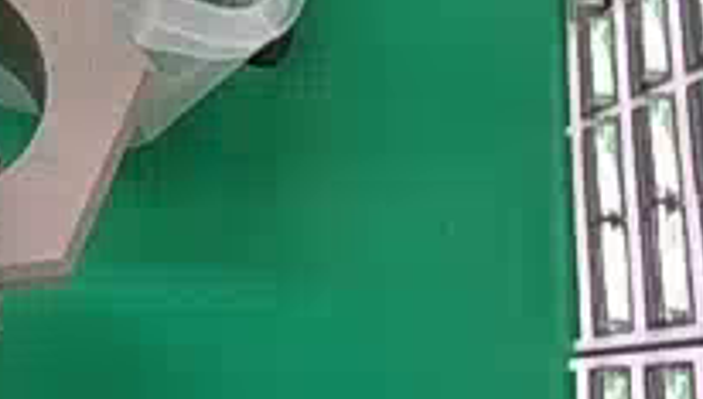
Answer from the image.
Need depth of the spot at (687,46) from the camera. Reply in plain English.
The camera sees the spot at (687,46) at a depth of 49.8 cm.

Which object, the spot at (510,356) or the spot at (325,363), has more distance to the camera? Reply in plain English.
Of the spot at (510,356) and the spot at (325,363), the more distant from the viewpoint is the spot at (510,356).

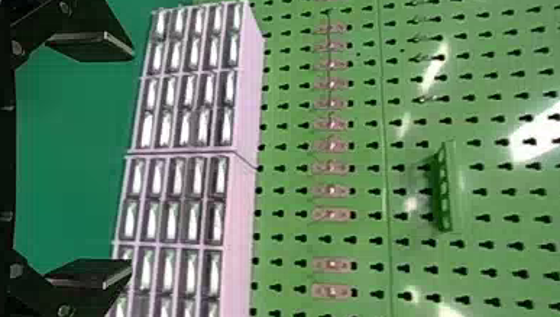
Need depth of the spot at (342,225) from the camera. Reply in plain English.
The camera sees the spot at (342,225) at a depth of 64.3 cm.

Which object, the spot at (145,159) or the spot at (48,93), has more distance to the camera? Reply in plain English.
Of the spot at (145,159) and the spot at (48,93), the more distant from the viewpoint is the spot at (145,159).

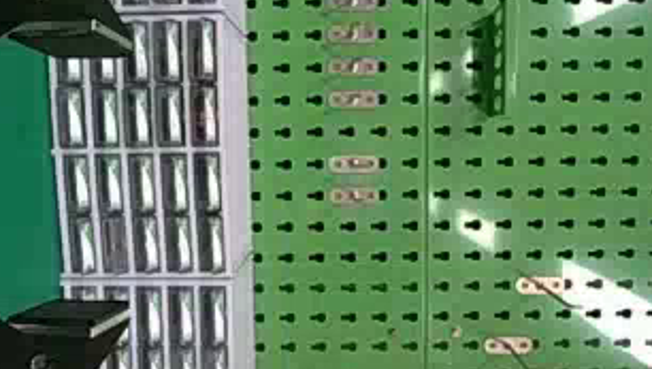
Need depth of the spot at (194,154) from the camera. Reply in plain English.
The camera sees the spot at (194,154) at a depth of 57.8 cm.

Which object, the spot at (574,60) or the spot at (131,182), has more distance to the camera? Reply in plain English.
Of the spot at (574,60) and the spot at (131,182), the more distant from the viewpoint is the spot at (574,60).

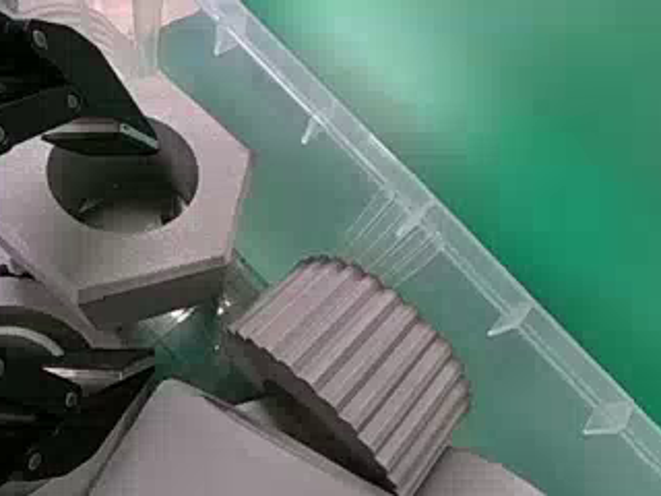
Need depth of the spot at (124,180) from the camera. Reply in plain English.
The camera sees the spot at (124,180) at a depth of 21.1 cm.

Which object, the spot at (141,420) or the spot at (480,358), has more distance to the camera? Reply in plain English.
Of the spot at (141,420) and the spot at (480,358), the more distant from the viewpoint is the spot at (480,358).

